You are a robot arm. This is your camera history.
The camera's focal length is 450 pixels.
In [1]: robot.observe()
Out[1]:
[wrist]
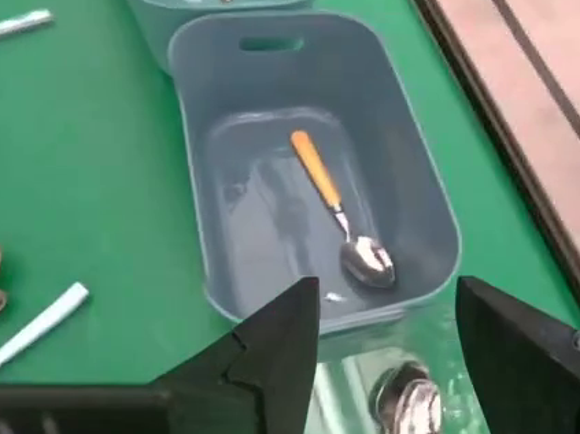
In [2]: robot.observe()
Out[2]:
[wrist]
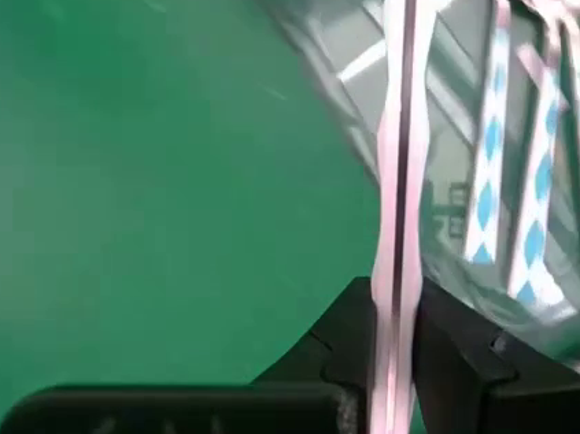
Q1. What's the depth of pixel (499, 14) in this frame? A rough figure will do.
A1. 213 millimetres or so.

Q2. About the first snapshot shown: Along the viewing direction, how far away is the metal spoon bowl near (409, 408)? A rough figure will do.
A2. It's 339 millimetres away.

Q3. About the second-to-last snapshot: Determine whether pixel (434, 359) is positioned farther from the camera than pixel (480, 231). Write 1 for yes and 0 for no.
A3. 0

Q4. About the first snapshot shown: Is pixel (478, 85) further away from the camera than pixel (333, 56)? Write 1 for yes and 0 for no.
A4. 1

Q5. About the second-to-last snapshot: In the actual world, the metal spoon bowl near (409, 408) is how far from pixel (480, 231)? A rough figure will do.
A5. Close to 205 millimetres.

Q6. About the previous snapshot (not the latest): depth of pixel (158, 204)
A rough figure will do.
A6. I'd say 432 millimetres.

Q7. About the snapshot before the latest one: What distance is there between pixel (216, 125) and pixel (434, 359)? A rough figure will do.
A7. Straight line: 309 millimetres.

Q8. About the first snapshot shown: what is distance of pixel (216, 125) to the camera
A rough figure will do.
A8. The depth is 462 millimetres.

